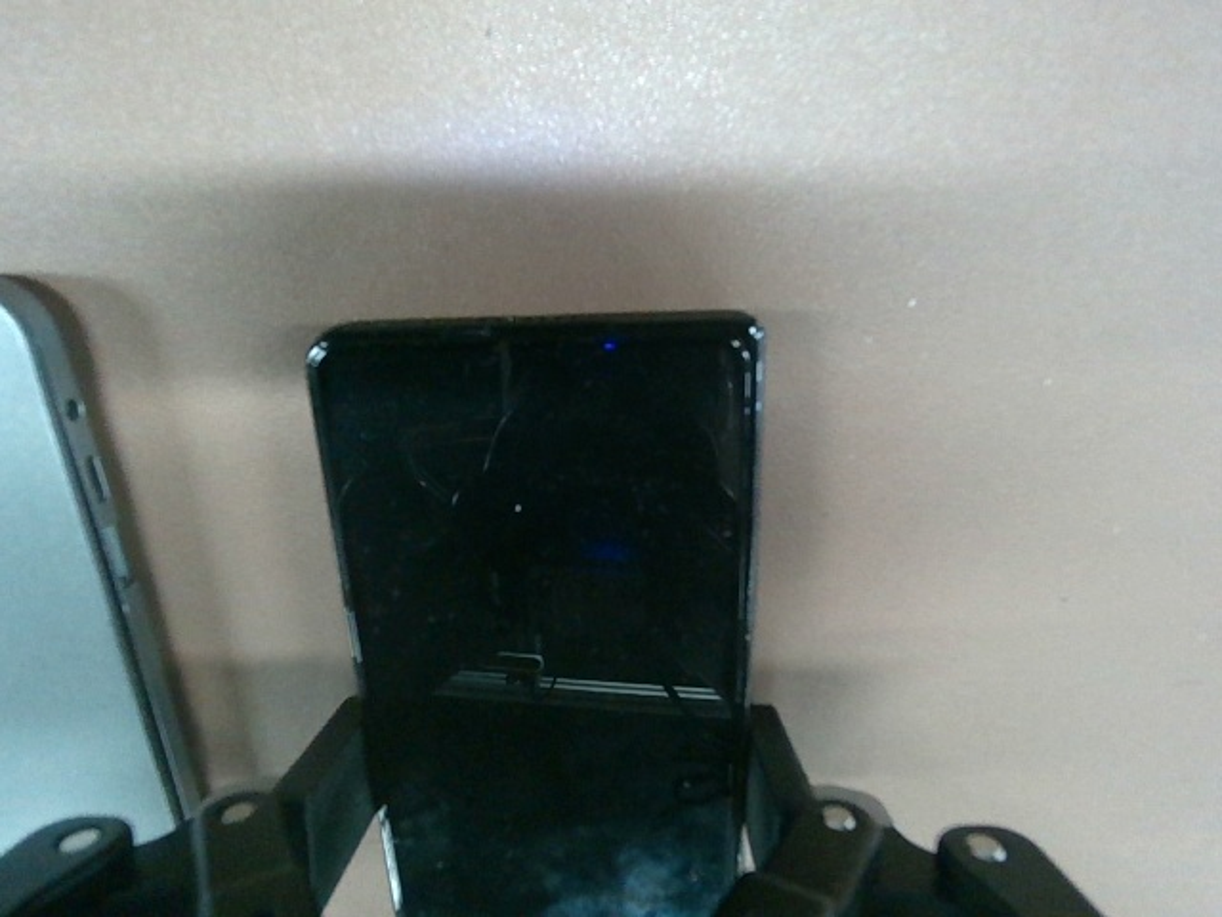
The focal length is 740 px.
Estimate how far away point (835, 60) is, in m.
0.11
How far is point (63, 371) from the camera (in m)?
0.12
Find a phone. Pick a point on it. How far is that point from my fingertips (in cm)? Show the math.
Where the fingertips would meet: pixel (567, 730), depth ≈ 16.4 cm
Phone: pixel (541, 478), depth ≈ 11.6 cm
Ahead = object depth − fingertip depth = 11.6 − 16.4 = -4.8 cm
Right of the fingertips ≈ -0.1 cm
Down from the fingertips ≈ -5.7 cm
Total distance = √(ahead² + right² + down²) = √((-4.8)² + (-0.1)² + (-5.7)²) = 7.5 cm
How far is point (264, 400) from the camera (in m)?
0.12
